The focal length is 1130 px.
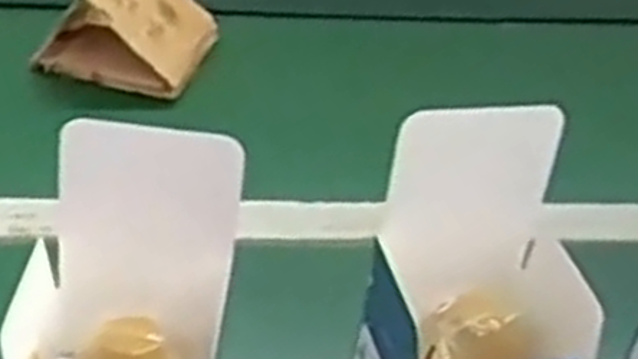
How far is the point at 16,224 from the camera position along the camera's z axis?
2.286 ft

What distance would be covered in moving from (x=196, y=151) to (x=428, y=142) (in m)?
0.107

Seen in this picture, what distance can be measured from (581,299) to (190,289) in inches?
6.93

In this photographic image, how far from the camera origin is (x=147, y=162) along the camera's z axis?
470mm

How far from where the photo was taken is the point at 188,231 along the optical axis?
1.577 ft

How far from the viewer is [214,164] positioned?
466 mm

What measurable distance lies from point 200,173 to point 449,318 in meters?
0.150

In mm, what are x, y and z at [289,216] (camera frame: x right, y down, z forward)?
(-19, 24, 728)

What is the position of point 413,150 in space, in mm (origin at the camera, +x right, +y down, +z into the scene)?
(41, -13, 514)

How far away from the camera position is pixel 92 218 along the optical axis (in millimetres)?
489

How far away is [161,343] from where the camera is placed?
19.36 inches

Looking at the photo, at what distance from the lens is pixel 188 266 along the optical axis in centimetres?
48.9

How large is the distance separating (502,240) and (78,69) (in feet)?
1.296

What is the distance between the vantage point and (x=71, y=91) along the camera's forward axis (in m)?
0.850

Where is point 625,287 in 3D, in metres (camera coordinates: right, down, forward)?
(0.193, 0.069, 0.741)

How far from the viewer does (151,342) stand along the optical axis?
48.9 cm

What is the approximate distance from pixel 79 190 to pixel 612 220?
384mm
